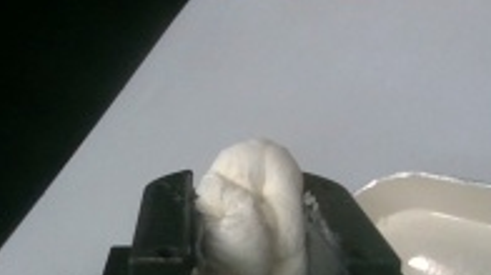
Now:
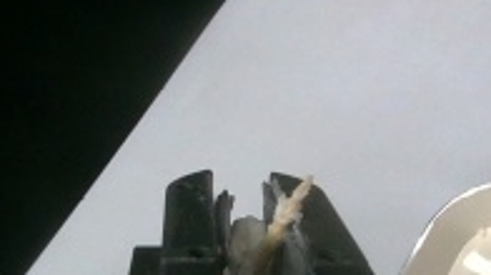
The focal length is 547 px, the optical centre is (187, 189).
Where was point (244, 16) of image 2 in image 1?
[201, 20]
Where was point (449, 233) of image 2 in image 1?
hidden
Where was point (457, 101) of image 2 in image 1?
[375, 102]
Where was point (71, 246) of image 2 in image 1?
[32, 238]
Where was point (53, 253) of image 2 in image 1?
[15, 246]
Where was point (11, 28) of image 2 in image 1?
out of view
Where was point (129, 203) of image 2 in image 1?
[86, 198]
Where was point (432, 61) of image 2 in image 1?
[358, 65]
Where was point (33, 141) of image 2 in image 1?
[6, 139]
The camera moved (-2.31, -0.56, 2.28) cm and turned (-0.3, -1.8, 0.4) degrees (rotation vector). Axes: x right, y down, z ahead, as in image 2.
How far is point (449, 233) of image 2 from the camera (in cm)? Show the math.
Match in image 1: hidden, so can't triangulate
Depth by eye ≈ 22.1 cm
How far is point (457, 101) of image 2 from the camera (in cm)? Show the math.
Match in image 1: (375, 102)
Lens distortion: small
Corrected for the turn = (375, 102) rotated by (0.3, 1.8, -0.4) degrees = (394, 97)
Shift in x = 394 - 457 = -63 px
Pixels from centre = 394 - 187 = 207 px
Depth = (focal length × move right - pixels from centre × move ahead) / shift = (547 × (-2.31) - 207 × 2.28) / (-63) = (-1263.57 - 471.96) / (-63) = -1735.53 / (-63) = 27.5 cm
